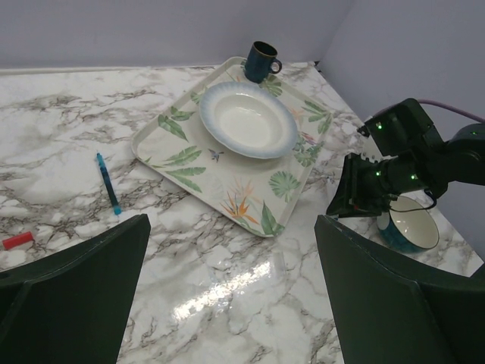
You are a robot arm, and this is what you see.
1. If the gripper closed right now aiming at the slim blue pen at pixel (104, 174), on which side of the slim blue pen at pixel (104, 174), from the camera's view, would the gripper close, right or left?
right
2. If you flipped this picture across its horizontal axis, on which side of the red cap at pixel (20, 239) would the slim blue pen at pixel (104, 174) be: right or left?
right
